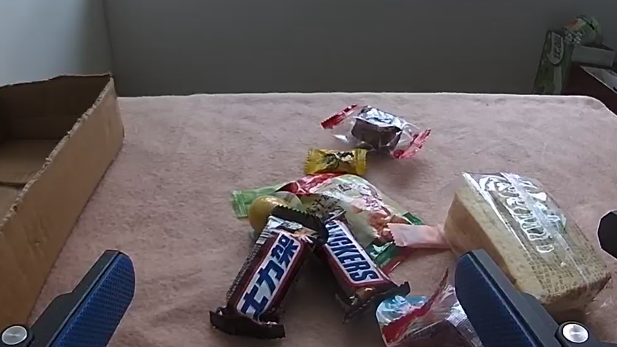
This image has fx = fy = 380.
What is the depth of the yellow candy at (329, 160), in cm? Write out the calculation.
Physical span ≈ 4.9 cm
Edge pixels: (305, 160), (365, 162)
Span in pixels = √((365 - 305)² + (162 - 160)²) = 60 px
Distance from the camera = focal length × physical span / span in pixels = 380 × 4.9 / 60 = 31.0 cm
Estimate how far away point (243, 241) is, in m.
0.241
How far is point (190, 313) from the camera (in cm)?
18.8
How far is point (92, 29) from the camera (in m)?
0.693
